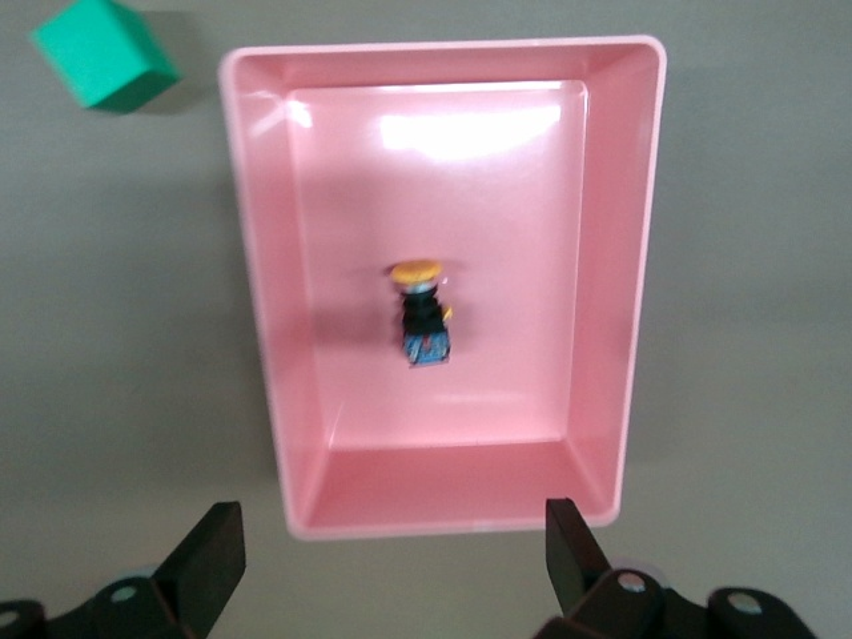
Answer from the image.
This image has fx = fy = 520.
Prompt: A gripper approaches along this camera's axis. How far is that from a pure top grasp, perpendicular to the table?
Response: 19 deg

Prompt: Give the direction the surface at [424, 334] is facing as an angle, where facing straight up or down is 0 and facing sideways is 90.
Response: 3 deg

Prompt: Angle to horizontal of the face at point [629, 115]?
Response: 85 deg

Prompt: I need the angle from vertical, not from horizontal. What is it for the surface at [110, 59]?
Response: 87 deg

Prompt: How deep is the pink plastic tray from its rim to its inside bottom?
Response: 0.092m

